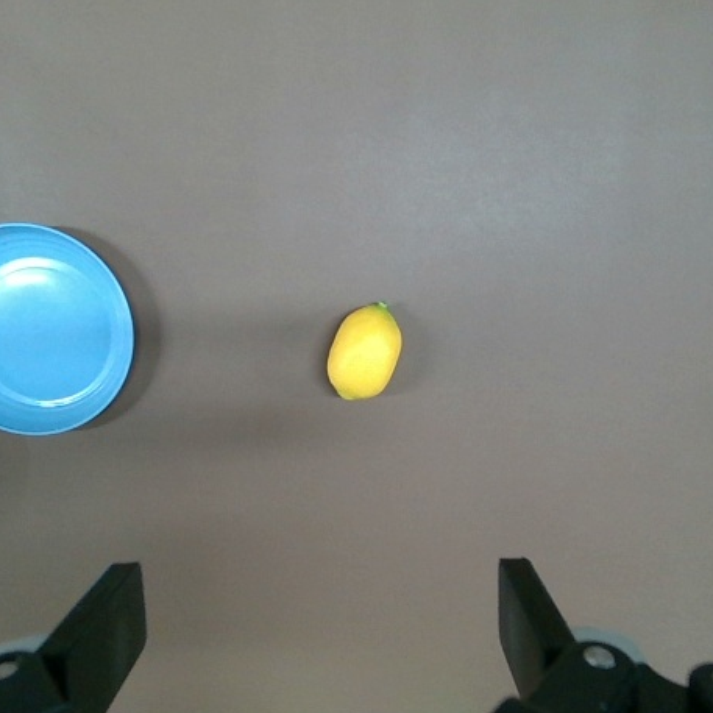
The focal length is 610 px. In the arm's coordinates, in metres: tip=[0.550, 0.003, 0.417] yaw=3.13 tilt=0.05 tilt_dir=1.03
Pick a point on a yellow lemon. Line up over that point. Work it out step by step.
Yellow lemon: at (364, 354)
Spot straight below the gripper: (356, 350)
Gap right in the picture ≈ 0.006 m
Gap up in the picture ≈ -0.005 m
Picture right, in the arm's axes = (cos(yaw), sin(yaw)) = (cos(3.13), sin(3.13)) = (-1.000, 0.012)
Picture up, in the arm's axes = (-sin(yaw), cos(yaw)) = (-0.012, -1.000)
Move = gap right × picture right + gap up × picture up = 0.006 × (-1.000, 0.012) + (-0.005) × (-0.012, -1.000) = (-0.006, 0.005) m
New position = tip + move = (0.550, 0.003) + (-0.006, 0.005) = (0.544, 0.008) m
Distance to move = √((-0.006)² + 0.005²) = 0.008 m
Lined up before the move (within 0.02 m)? 0.008 < 0.02, so yes
